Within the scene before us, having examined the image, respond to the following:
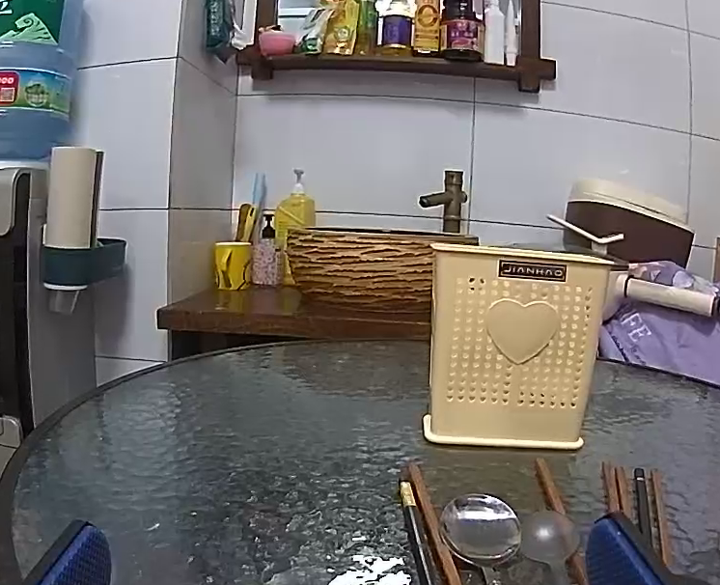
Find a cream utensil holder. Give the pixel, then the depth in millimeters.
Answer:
(512, 358), 450 millimeters

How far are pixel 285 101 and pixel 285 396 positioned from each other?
41.67 inches

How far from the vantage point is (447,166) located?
143.8 centimetres

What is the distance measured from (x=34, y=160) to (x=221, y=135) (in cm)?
50.2

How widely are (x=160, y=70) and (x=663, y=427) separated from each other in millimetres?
1036

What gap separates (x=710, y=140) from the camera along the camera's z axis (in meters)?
1.37

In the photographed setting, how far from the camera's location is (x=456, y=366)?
0.46 meters

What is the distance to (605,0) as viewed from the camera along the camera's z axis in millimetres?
1349

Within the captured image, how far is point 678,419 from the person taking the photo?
0.55 meters

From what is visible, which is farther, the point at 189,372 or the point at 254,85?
the point at 254,85

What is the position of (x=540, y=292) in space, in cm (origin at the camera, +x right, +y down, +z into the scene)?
(13.9, -0.2, 44.0)

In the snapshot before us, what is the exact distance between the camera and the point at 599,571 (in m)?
0.10

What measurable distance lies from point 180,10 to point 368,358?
0.79 metres

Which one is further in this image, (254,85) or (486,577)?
(254,85)

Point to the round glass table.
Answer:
[205,474]

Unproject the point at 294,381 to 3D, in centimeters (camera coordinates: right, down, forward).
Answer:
(-7.0, 9.6, 63.0)

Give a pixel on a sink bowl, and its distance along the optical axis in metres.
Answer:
(361, 273), 1.051 metres

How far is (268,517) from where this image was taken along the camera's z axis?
33.4 cm

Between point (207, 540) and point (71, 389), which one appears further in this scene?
point (71, 389)

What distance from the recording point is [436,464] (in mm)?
424
